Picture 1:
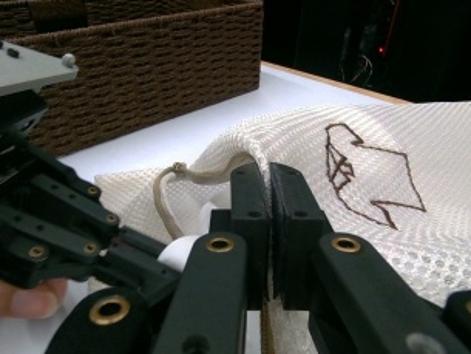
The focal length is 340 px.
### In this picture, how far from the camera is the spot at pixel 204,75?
approx. 432 mm

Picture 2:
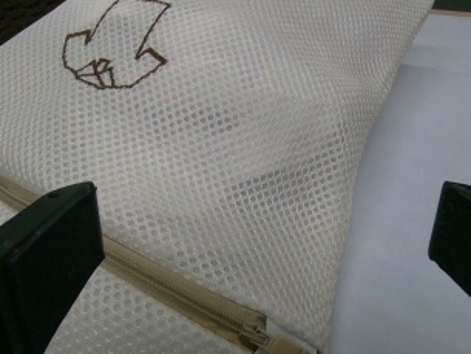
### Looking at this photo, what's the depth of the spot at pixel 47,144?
approx. 184 mm

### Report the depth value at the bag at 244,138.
approx. 179 mm

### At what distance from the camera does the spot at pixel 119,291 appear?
approx. 137 mm

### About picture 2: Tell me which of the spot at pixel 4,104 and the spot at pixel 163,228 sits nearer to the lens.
the spot at pixel 163,228

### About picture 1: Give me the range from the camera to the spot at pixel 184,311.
approx. 53 mm

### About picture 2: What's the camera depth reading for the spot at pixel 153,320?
approx. 134 mm

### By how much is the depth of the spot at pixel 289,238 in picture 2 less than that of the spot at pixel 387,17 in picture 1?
1583 mm

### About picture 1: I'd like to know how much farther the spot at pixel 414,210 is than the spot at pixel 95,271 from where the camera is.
approx. 56 mm

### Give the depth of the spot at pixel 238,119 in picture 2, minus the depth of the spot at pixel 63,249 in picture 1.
32 mm

